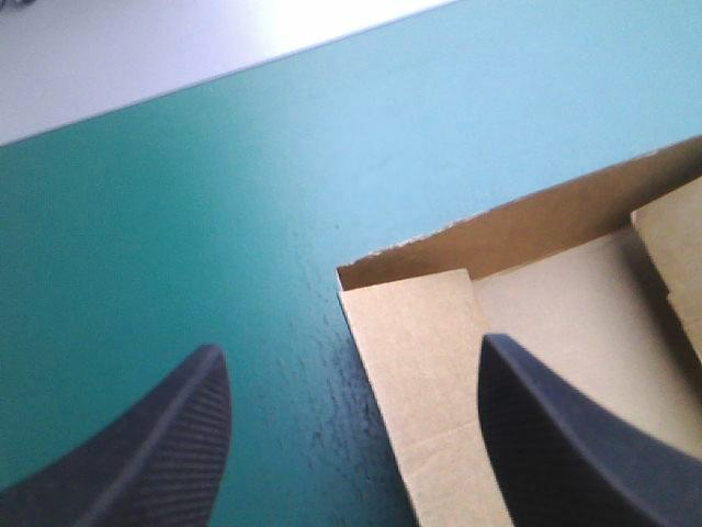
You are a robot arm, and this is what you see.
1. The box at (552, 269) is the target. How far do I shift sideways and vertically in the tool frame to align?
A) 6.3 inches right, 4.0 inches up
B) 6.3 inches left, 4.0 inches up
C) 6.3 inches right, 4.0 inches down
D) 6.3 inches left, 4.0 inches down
C
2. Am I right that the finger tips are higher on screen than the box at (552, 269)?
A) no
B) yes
A
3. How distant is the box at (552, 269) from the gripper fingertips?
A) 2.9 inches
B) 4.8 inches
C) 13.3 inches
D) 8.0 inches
C
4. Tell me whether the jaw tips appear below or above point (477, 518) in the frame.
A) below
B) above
B
